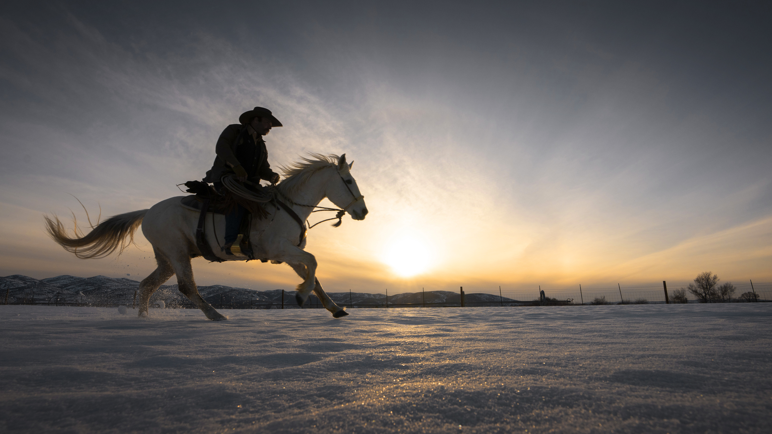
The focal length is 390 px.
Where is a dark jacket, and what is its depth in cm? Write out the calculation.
Location: (233, 149)
Edges: (214, 151), (267, 157)
Apparent size = √((267 − 214)² + (157 − 151)²) = 53 px
Actual size ≈ 51.5 cm
Depth = focal length × actual size / apparent size = 390 × 51.5 / 53 = 379.0 cm
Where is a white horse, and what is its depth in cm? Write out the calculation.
Location: (262, 232)
Edges: (65, 249), (366, 209)
Apparent size = √((366 − 65)² + (249 − 209)²) = 304 px
Actual size ≈ 305.6 cm
Depth = focal length × actual size / apparent size = 390 × 305.6 / 304 = 392.1 cm
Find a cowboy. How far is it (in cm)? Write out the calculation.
Location: (242, 161)
Edges: (225, 252), (254, 107)
Apparent size = √((254 − 225)² + (252 − 107)²) = 148 px
Actual size ≈ 147.6 cm
Depth = focal length × actual size / apparent size = 390 × 147.6 / 148 = 388.9 cm
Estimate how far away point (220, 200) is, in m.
3.712
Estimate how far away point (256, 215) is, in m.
3.652
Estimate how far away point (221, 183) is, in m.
3.675
